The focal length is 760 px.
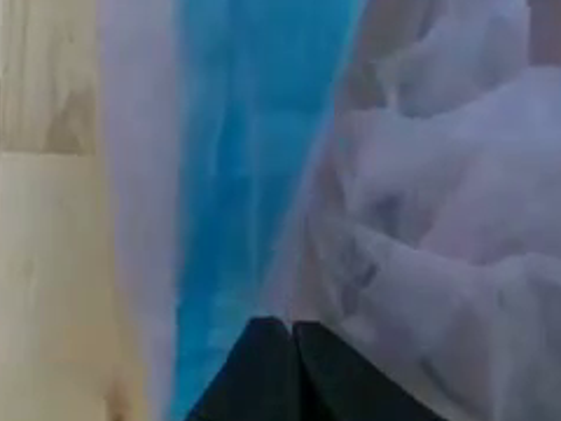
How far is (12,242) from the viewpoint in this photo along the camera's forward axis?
0.300m

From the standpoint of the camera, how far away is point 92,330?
0.997 feet

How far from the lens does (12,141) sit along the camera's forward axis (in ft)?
1.010

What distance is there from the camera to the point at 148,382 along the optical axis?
12.10 inches

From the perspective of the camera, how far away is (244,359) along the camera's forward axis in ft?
0.293

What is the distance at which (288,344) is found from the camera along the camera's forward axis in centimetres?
9.5

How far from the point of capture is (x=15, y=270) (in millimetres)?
298

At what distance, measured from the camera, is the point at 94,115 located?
1.057ft

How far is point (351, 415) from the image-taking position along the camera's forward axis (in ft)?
0.249
